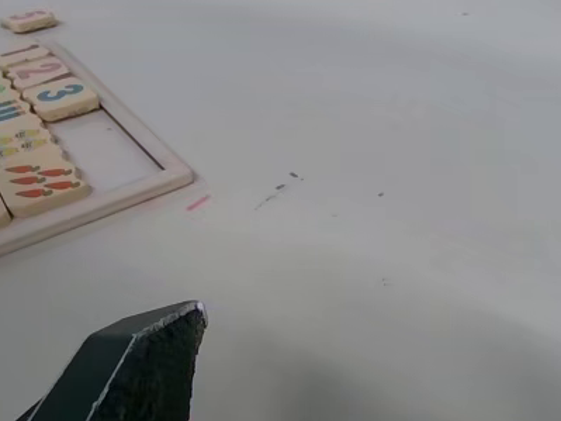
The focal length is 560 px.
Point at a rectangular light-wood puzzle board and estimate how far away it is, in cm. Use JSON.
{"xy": [17, 149], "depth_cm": 24.0}
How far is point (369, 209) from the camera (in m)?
0.21
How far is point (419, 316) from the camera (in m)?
0.17
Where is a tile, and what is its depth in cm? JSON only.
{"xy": [66, 97], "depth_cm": 27.5}
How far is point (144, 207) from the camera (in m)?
0.21
